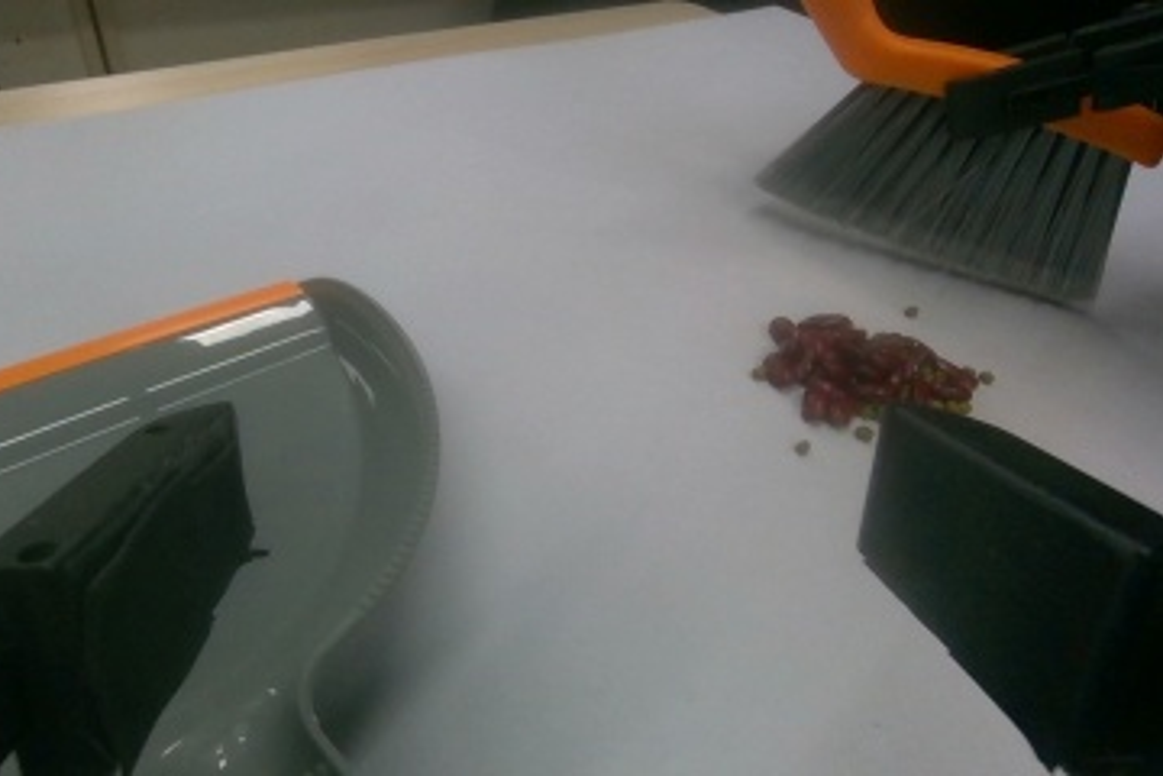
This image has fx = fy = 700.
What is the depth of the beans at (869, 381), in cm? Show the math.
Real size: about 6.8 cm
Edge pixels: (771, 353), (967, 409)
Apparent size = sqrt((967 - 771)^2 + (409 - 353)^2) = 204 px
Depth = focal length * real size / apparent size = 700 * 6.8 / 204 = 23.3 cm
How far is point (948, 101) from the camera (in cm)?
26.5
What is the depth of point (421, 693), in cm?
15.5
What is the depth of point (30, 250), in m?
0.257
